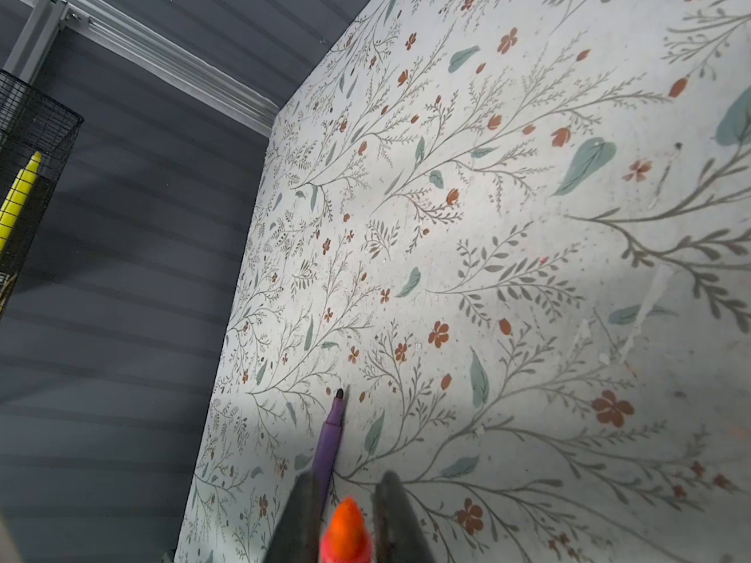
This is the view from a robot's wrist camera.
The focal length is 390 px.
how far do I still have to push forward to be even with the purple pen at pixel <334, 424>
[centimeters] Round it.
16
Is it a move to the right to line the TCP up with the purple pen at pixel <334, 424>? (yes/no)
no
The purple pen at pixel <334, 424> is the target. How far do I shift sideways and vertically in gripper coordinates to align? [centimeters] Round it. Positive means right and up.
-1, -15
